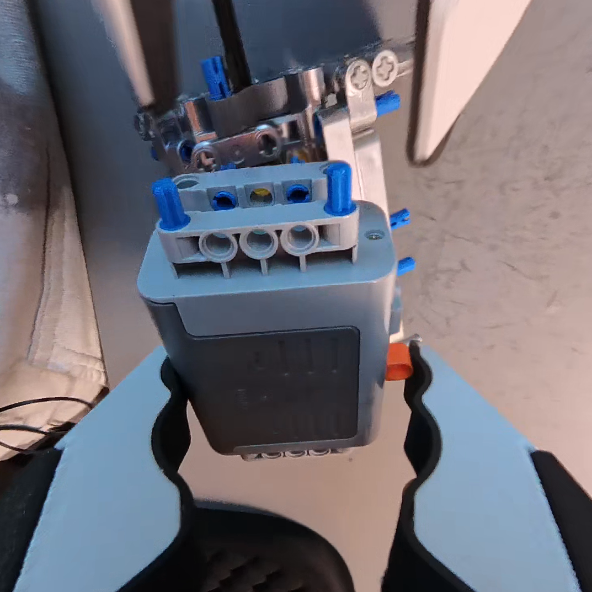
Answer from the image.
From the lens, pixel (200,256) is about 93 mm away.
In terms of distance to the camera, between pixel (562,584) and pixel (507,402) the larger belongs to pixel (507,402).
Pixel (488,116) sits 155 mm from the camera.
Checking pixel (380,501) against pixel (309,289), the farther from the camera turns out to be pixel (380,501).
Measured from the camera, pixel (331,283) is 92 mm away.
